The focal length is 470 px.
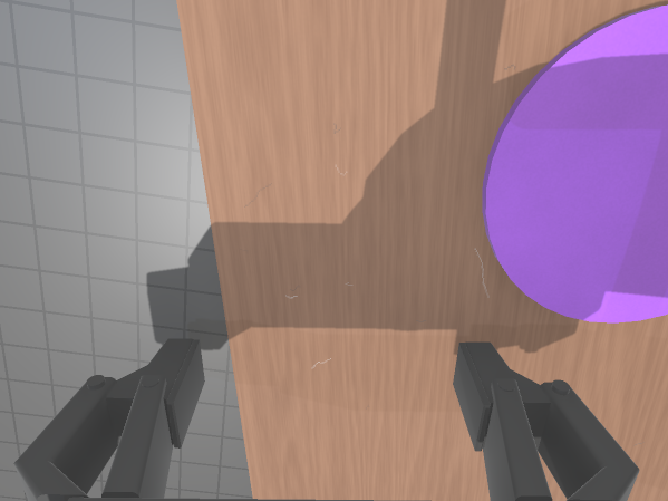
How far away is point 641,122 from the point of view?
0.133 metres

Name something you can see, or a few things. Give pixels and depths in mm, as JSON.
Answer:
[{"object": "coaster", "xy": [600, 174], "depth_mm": 139}]

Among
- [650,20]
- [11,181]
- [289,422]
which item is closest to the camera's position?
[650,20]

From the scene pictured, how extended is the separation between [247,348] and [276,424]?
3.7 cm

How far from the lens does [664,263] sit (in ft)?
0.497

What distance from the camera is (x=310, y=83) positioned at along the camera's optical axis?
0.133m

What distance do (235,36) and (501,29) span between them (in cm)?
7.2

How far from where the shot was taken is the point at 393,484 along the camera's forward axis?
198 mm

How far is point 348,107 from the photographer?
0.136m

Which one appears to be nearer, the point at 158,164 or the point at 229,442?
the point at 158,164

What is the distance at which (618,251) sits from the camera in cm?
15.0

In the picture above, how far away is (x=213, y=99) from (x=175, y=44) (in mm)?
17

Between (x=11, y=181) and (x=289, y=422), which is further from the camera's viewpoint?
(x=289, y=422)

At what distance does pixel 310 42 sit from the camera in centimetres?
12.9

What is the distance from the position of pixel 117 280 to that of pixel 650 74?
172 millimetres

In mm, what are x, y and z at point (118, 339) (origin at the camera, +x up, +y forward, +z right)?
(-32, 169, -77)

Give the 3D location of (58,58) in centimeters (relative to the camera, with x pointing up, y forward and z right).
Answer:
(5.3, 13.1, -7.6)

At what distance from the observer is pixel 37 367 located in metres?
0.174
